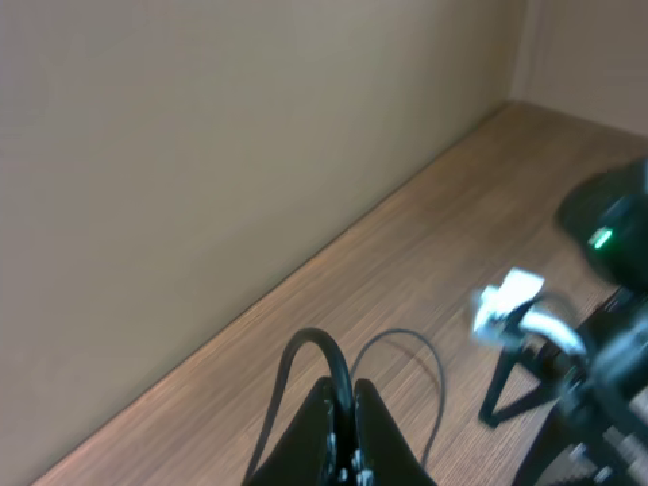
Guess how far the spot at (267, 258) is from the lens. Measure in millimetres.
In this image, the depth of the spot at (267, 258) is roughly 653 millimetres.
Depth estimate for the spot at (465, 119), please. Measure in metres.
The range from the camera to the spot at (465, 119) is 0.888 metres.
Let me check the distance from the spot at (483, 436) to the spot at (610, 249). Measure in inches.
Straight-line distance, the spot at (483, 436) to the spot at (610, 249): 12.5 inches.
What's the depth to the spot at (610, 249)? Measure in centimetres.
The spot at (610, 249) sits 25.5 centimetres from the camera.
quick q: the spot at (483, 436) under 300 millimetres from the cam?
no
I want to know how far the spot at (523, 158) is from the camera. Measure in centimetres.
The spot at (523, 158) has a depth from the camera of 82.9 centimetres.
